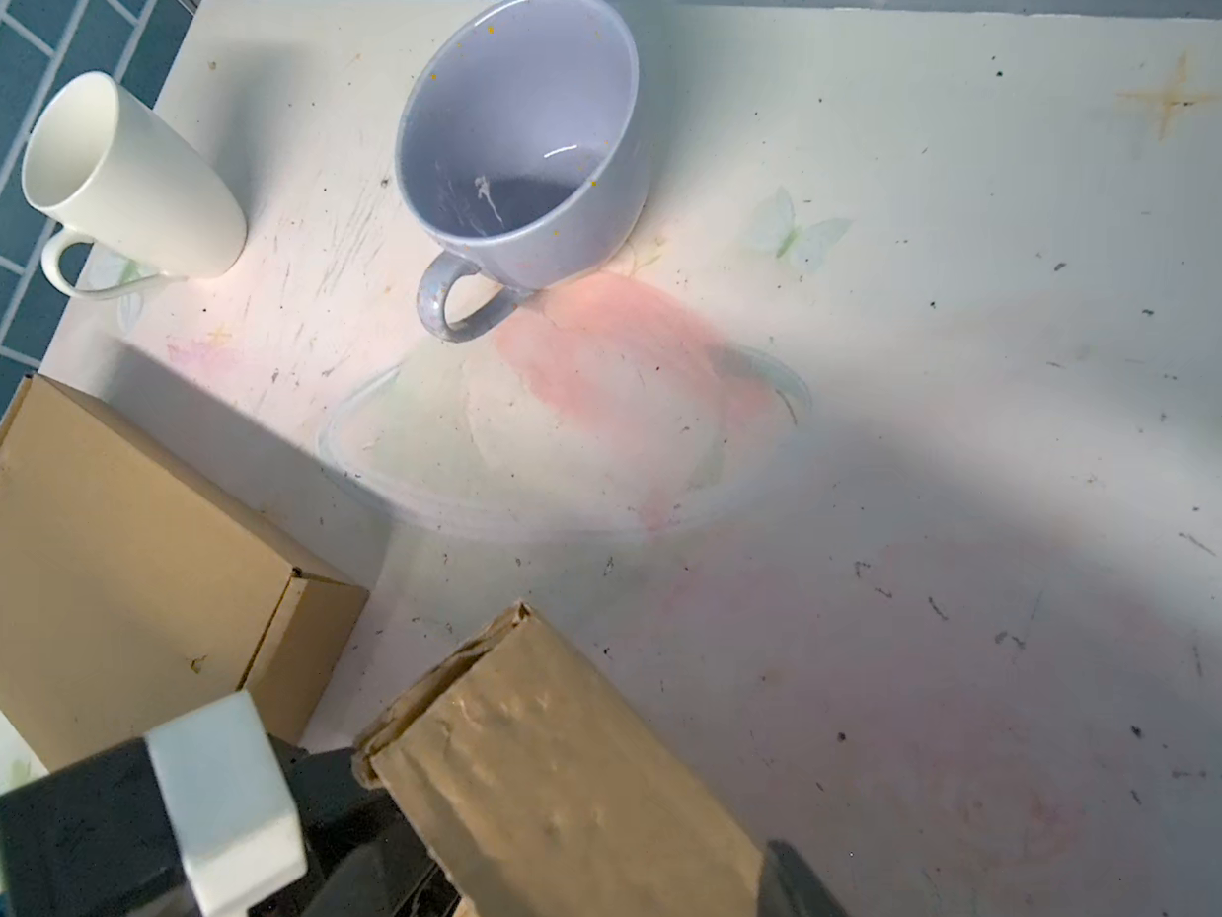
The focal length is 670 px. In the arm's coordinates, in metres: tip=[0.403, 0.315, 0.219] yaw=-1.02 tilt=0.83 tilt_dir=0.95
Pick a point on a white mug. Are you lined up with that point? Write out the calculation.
White mug: at (114, 178)
Where the gripper would land, going straight down: (750, 765)
Gap right in the picture: about -0.308 m
Gap up in the picture: about 0.288 m
Picture right, in the arm's axes = (cos(yaw), sin(yaw)) = (cos(-1.02), sin(-1.02)) = (0.523, -0.852)
Picture up, in the arm's axes = (-sin(yaw), cos(yaw)) = (0.852, 0.523)
Move = gap right * picture right + gap up * picture up = -0.308 * (0.523, -0.852) + 0.288 * (0.852, 0.523) = (0.084, 0.413) m
New position = tip + move = (0.403, 0.315) + (0.084, 0.413) = (0.487, 0.728) m
Length of the move = sqrt(0.084^2 + 0.413^2) = 0.421 m
Lined up (within 0.02 m)? 0.421 >= 0.02, so no
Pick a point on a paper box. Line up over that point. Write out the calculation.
Paper box: at (120, 597)
Where the gripper would land, going straight down: (750, 765)
Gap right in the picture: about -0.318 m
Gap up in the picture: about 0.075 m
Picture right, in the arm's axes = (cos(yaw), sin(yaw)) = (cos(-1.02), sin(-1.02)) = (0.523, -0.852)
Picture up, in the arm's axes = (-sin(yaw), cos(yaw)) = (0.852, 0.523)
Move = gap right * picture right + gap up * picture up = -0.318 * (0.523, -0.852) + 0.075 * (0.852, 0.523) = (-0.102, 0.310) m
New position = tip + move = (0.403, 0.315) + (-0.102, 0.310) = (0.301, 0.625) m
Length of the move = sqrt((-0.102)^2 + 0.310^2) = 0.326 m
Lined up before the move (within 0.02 m)? 0.326 >= 0.02, so no
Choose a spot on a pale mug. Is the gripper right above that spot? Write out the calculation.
Pale mug: at (521, 157)
Where the gripper would land, going straight down: (750, 765)
Gap right in the picture: about -0.094 m
Gap up in the picture: about 0.292 m
Picture right, in the arm's axes = (cos(yaw), sin(yaw)) = (cos(-1.02), sin(-1.02)) = (0.523, -0.852)
Picture up, in the arm's axes = (-sin(yaw), cos(yaw)) = (0.852, 0.523)
Move = gap right * picture right + gap up * picture up = -0.094 * (0.523, -0.852) + 0.292 * (0.852, 0.523) = (0.200, 0.233) m
New position = tip + move = (0.403, 0.315) + (0.200, 0.233) = (0.603, 0.548) m
Length of the move = sqrt(0.200^2 + 0.233^2) = 0.307 m
Lined up (within 0.02 m)? 0.307 >= 0.02, so no
